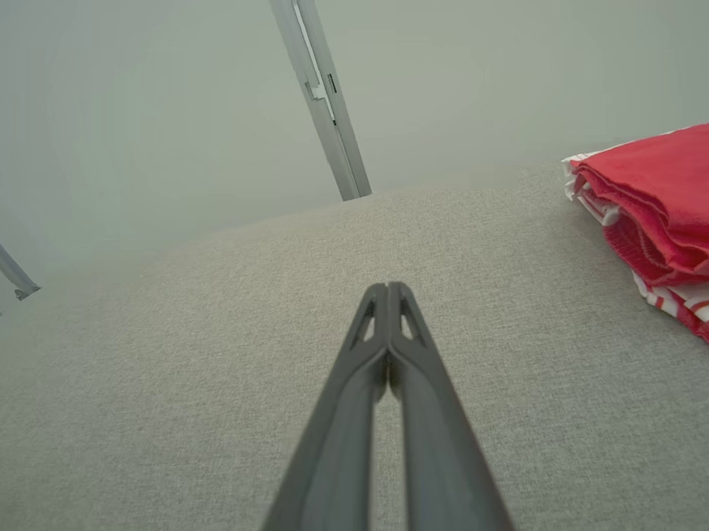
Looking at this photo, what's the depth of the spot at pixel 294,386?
approximately 25.6 cm
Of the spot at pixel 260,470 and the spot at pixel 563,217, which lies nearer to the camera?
the spot at pixel 260,470
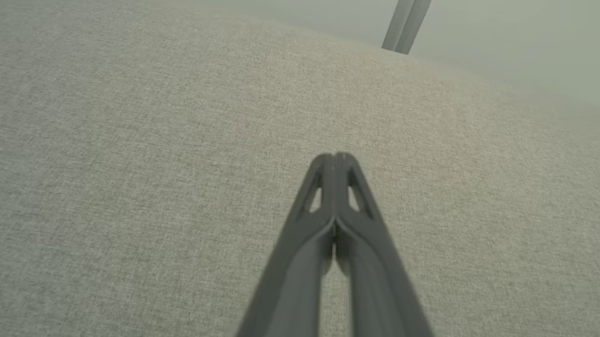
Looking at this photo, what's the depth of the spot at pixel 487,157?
approximately 31.4 cm
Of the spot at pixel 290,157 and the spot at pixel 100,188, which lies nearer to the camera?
the spot at pixel 100,188
